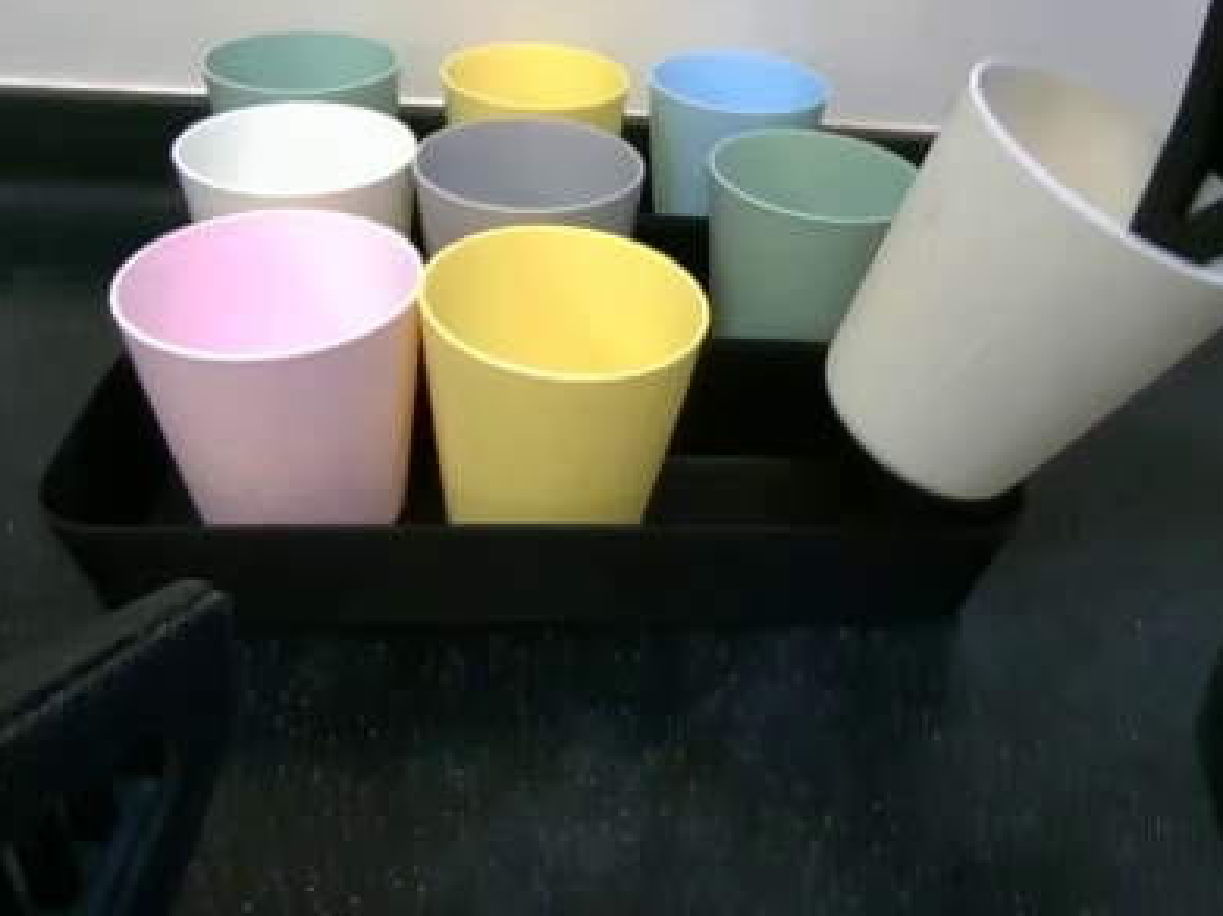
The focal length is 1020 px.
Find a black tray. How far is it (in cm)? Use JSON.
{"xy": [500, 556], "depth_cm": 26.9}
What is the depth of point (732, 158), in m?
0.388
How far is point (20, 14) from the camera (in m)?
0.474
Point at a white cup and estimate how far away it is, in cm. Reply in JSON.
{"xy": [1036, 287], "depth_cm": 21.1}
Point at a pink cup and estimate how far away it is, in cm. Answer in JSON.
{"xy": [268, 368], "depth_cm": 23.5}
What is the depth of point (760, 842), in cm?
24.2
